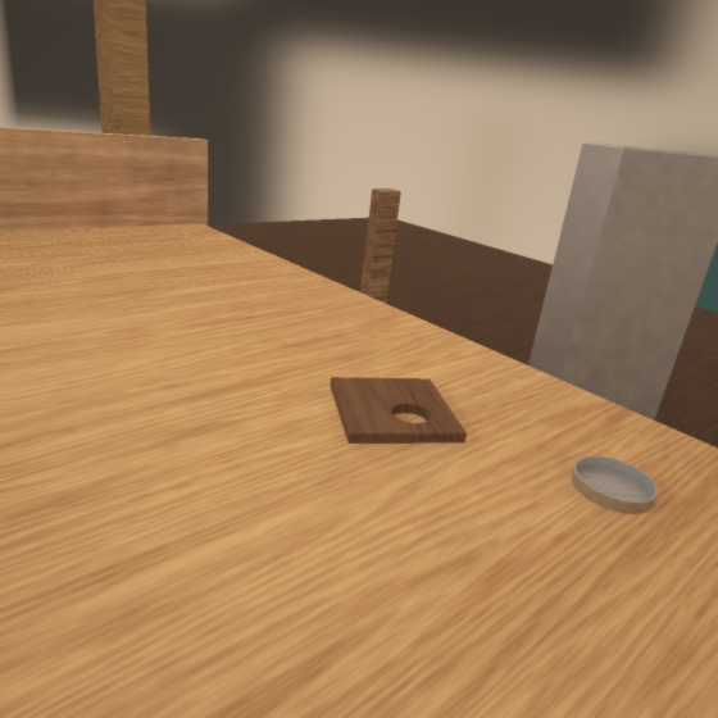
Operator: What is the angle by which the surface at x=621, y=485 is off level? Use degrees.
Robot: 0
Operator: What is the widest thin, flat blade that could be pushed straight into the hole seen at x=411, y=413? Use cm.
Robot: 3
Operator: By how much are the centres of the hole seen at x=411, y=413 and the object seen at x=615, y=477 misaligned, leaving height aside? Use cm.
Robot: 14
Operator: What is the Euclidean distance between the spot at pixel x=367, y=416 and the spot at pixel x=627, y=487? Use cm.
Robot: 18
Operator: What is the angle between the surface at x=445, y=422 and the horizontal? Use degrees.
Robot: 0
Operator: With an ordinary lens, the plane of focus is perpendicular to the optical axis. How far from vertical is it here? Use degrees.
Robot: 23
